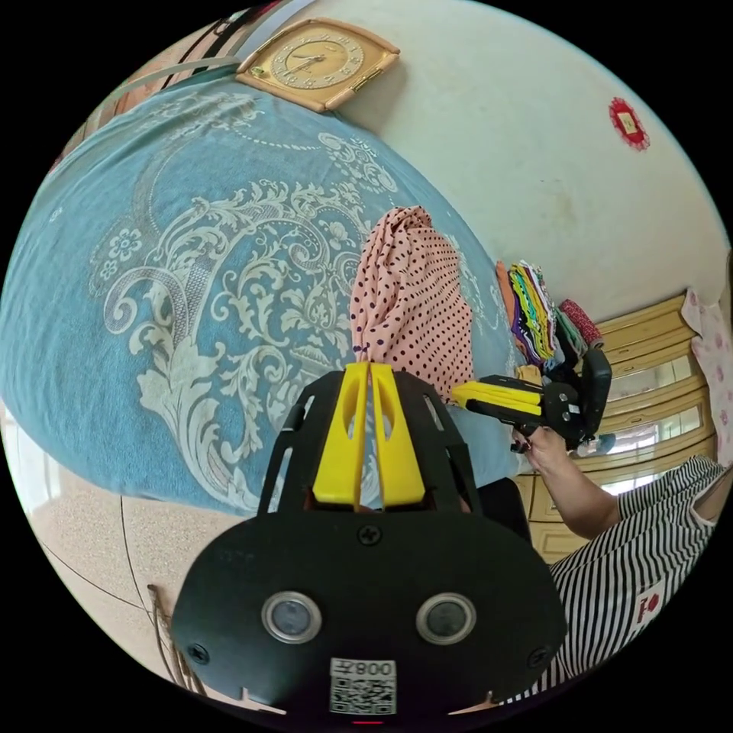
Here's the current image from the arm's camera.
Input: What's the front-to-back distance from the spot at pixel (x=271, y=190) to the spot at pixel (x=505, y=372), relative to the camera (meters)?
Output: 0.433 m
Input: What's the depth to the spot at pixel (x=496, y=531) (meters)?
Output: 0.044 m
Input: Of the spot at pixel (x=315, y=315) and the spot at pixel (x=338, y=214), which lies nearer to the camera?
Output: the spot at pixel (x=315, y=315)
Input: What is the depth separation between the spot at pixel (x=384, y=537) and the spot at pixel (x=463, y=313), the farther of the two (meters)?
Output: 0.376 m
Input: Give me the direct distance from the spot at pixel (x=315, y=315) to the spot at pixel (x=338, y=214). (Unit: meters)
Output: 0.213 m
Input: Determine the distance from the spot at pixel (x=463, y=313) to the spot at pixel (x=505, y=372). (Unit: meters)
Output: 0.380 m
